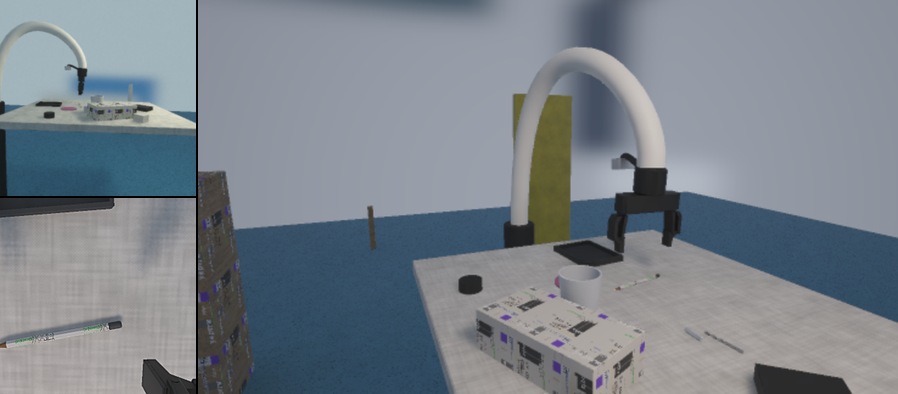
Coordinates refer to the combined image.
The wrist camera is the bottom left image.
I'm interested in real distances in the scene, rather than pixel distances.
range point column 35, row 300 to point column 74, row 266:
5.0 cm
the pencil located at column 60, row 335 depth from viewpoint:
21.5 cm
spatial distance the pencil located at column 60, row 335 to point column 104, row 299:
5.5 cm
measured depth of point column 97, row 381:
23.6 cm
